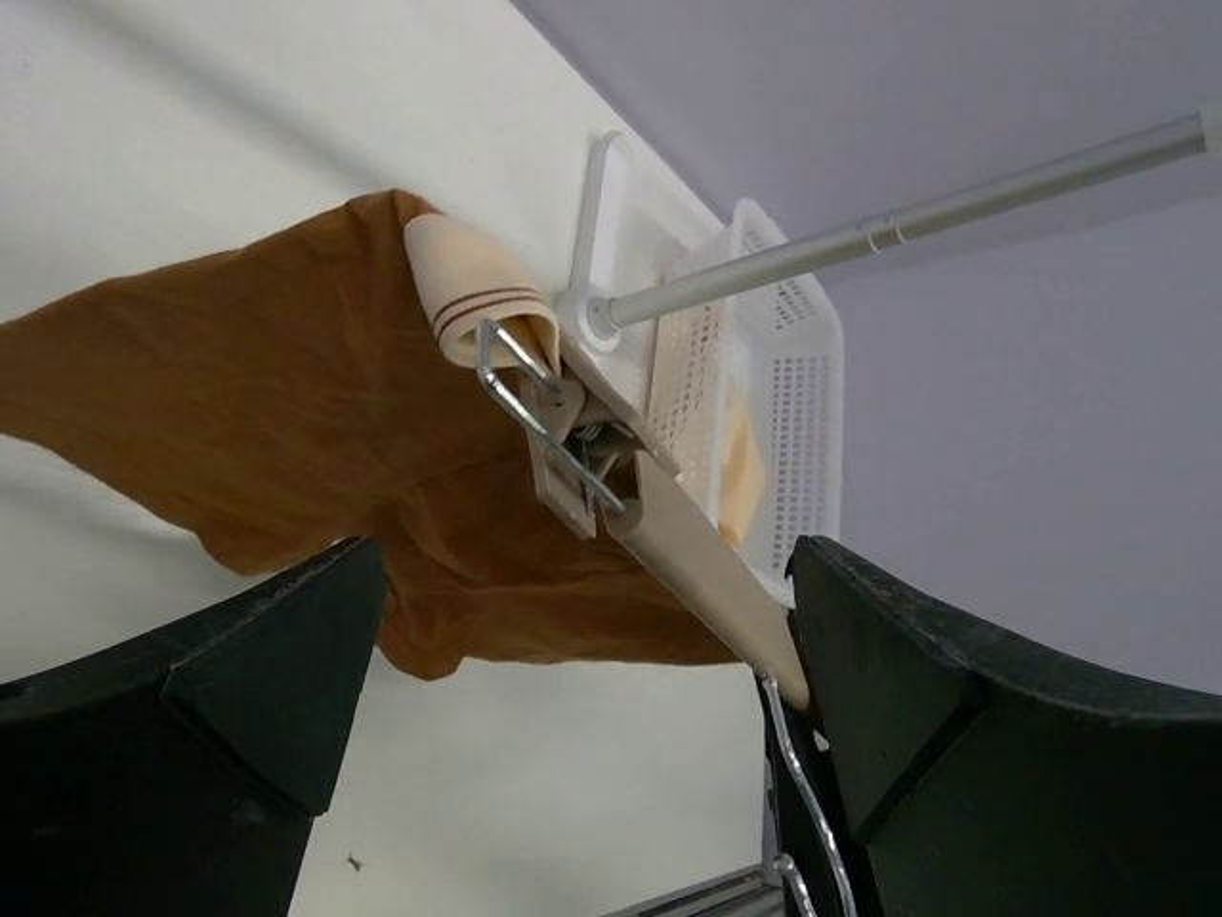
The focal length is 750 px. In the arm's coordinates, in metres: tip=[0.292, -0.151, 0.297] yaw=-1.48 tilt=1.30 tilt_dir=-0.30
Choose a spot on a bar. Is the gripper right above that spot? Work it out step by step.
Bar: pixel (688, 554)
Where the gripper would land: (60, 594)
Error right in the image ≈ 0.045 m
Error up in the image ≈ 0.003 m
Image right, in the arm's axes = (cos(yaw), sin(yaw)) = (cos(-1.48), sin(-1.48)) = (0.091, -0.996)
Image up, in the arm's axes = (-sin(yaw), cos(yaw)) = (0.996, 0.091)
Move = error right * image right + error up * image up = 0.045 * (0.091, -0.996) + 0.003 * (0.996, 0.091) = (0.007, -0.045) m
New position = tip + move = (0.292, -0.151) + (0.007, -0.045) = (0.299, -0.196) m
Distance to move = sqrt(0.007^2 + (-0.045)^2) = 0.046 m
Lined up (within 0.02 m)? 0.046 >= 0.02, so no
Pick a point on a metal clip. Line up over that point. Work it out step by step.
Metal clip: pixel (554, 430)
Where the gripper would land: (60, 594)
Error right in the image ≈ 0.001 m
Error up in the image ≈ 0.027 m
Image right, in the arm's axes = (cos(yaw), sin(yaw)) = (cos(-1.48), sin(-1.48)) = (0.091, -0.996)
Image up, in the arm's axes = (-sin(yaw), cos(yaw)) = (0.996, 0.091)
Move = error right * image right + error up * image up = 0.001 * (0.091, -0.996) + 0.027 * (0.996, 0.091) = (0.027, 0.001) m
New position = tip + move = (0.292, -0.151) + (0.027, 0.001) = (0.319, -0.150) m
Distance to move = sqrt(0.027^2 + 0.001^2) = 0.027 m
Already lined up (within 0.02 m)? 0.027 >= 0.02, so no
